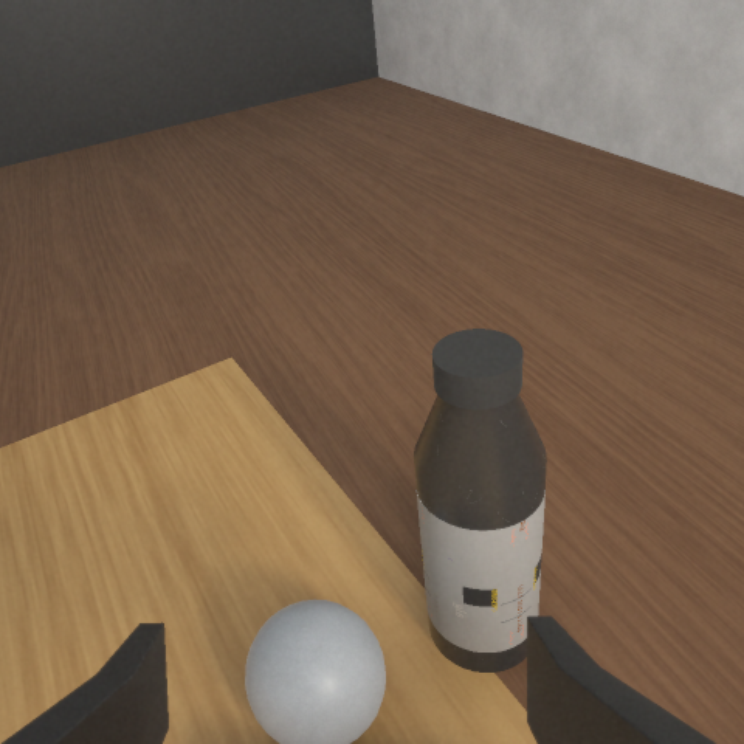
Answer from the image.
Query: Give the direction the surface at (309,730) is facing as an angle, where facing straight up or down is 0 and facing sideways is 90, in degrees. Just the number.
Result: 75
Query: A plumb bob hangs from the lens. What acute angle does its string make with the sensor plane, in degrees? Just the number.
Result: 35
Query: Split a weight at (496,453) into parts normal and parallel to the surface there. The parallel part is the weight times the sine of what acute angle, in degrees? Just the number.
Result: 69
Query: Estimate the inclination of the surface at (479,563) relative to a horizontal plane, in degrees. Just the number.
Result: 90
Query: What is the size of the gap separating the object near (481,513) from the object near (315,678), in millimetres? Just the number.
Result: 29
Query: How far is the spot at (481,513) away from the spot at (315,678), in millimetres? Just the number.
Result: 86
